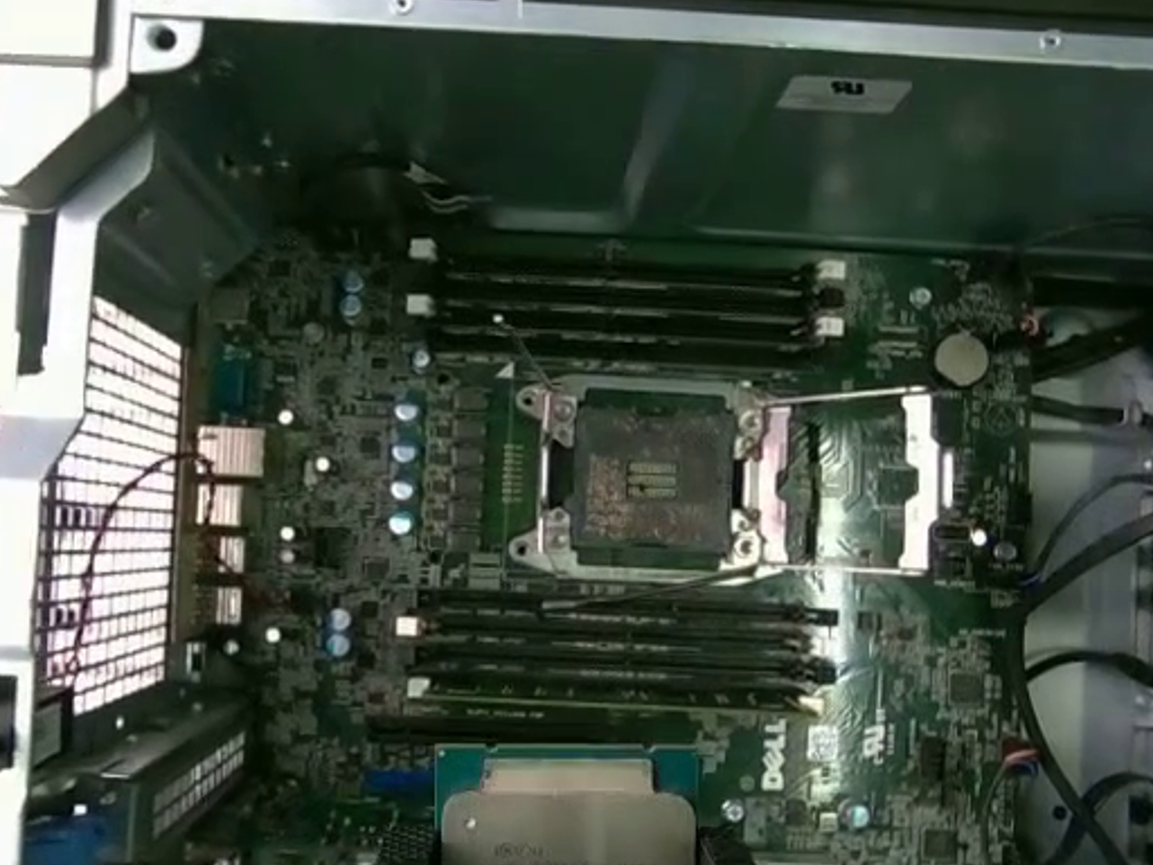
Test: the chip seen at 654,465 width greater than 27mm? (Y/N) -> Y.
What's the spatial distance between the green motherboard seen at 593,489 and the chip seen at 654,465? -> 25mm.
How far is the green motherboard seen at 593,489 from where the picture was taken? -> 330mm.
